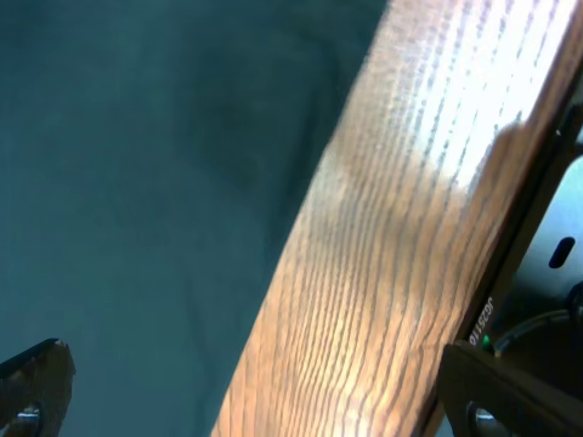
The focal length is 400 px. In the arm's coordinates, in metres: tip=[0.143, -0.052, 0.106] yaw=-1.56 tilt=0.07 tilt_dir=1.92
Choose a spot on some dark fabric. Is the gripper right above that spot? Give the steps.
Dark fabric: pixel (101, 129)
Spot straight below the gripper: (272, 186)
Error right in the image ≈ -0.086 m
Error up in the image ≈ 0.026 m
Image right, in the arm's axes = (cos(yaw), sin(yaw)) = (cos(-1.56), sin(-1.56)) = (0.011, -1.000)
Image up, in the arm's axes = (-sin(yaw), cos(yaw)) = (1.000, 0.011)
Move = error right · image right + error up · image up = -0.086 · (0.011, -1.000) + 0.026 · (1.000, 0.011) = (0.025, 0.086) m
New position = tip + move = (0.143, -0.052) + (0.025, 0.086) = (0.168, 0.034) m
Distance to move = √(0.025² + 0.086²) = 0.090 m
Lined up (within 0.02 m)? 0.090 ≥ 0.02, so no
